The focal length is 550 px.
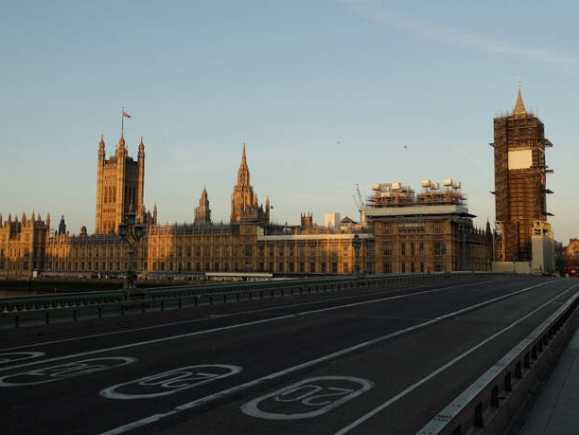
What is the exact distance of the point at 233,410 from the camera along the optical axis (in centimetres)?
989

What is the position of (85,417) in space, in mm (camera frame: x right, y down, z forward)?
(-3500, 3429, 9307)

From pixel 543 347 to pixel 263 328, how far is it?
34.0 ft

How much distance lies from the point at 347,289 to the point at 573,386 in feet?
114

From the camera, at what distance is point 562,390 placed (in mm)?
11252

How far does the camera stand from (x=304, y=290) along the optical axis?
40946mm

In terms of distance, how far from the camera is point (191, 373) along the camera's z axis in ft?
42.0

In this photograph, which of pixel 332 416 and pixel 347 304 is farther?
pixel 347 304

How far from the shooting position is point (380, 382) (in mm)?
12345

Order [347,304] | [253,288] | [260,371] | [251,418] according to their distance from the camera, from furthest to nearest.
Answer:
[253,288] > [347,304] > [260,371] > [251,418]

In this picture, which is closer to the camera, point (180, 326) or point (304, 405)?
point (304, 405)

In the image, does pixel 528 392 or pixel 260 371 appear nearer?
pixel 528 392

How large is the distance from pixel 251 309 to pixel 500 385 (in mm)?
21035

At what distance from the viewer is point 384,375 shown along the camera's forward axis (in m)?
13.0

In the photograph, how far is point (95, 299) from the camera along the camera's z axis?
2796 cm

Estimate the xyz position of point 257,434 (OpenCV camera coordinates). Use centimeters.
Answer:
(-50, 343, 868)

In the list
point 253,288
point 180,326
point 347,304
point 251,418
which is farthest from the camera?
point 253,288

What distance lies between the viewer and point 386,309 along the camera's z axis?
3018cm

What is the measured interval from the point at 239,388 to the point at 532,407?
5634mm

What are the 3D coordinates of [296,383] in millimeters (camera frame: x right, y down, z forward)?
(152, 3648, 12115)

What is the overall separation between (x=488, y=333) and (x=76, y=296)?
59.4 ft

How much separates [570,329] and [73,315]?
1837 centimetres

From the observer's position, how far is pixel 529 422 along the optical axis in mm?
9238
